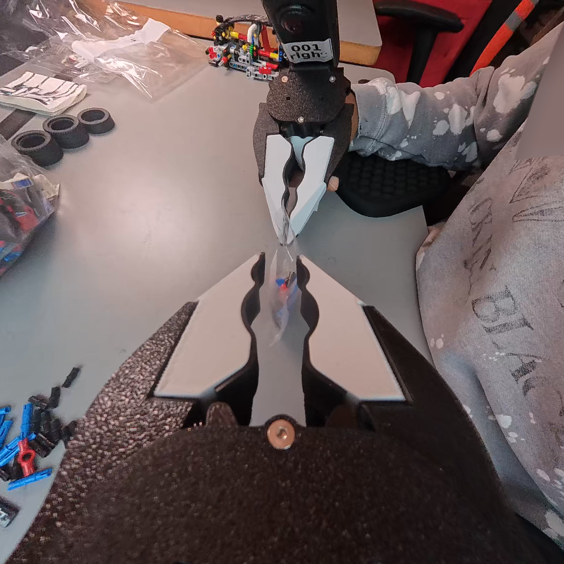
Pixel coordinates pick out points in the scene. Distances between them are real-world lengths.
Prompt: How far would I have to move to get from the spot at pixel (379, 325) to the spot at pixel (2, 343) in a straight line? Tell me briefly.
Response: It's about 12.1 in.

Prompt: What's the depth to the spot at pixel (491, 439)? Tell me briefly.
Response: Estimated at 8.0 in.

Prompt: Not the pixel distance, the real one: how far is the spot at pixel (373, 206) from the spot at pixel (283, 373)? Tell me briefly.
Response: Estimated: 9.2 in.

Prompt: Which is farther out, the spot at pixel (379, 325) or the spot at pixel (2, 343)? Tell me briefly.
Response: The spot at pixel (2, 343) is further.

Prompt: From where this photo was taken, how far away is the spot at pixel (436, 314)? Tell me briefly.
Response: 9.2 in.

